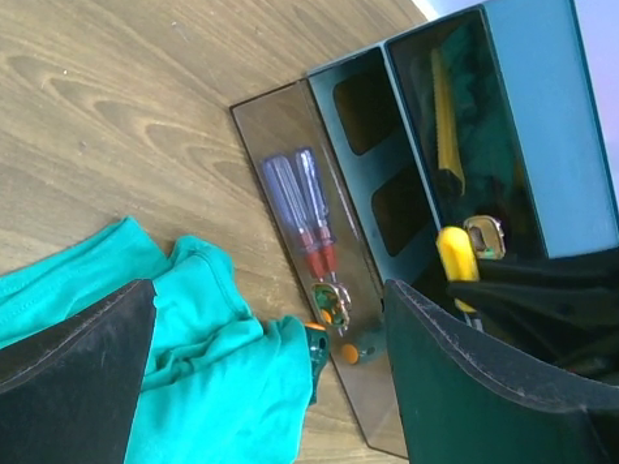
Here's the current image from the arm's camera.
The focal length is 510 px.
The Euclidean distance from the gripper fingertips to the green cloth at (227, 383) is 6.4 in.
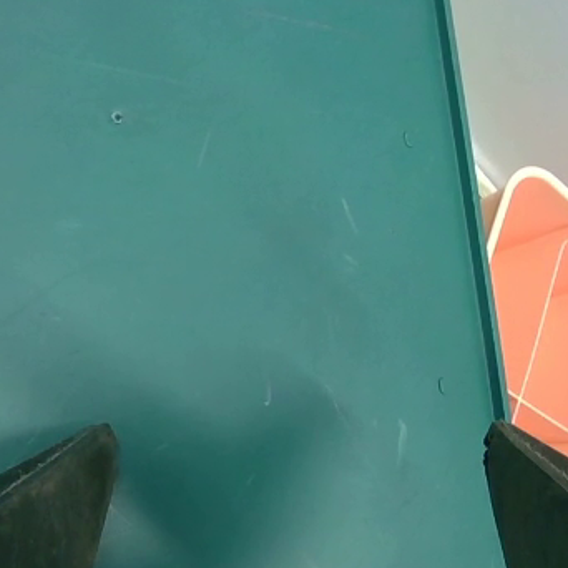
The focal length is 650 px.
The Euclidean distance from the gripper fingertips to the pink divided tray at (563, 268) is 12.2 in.
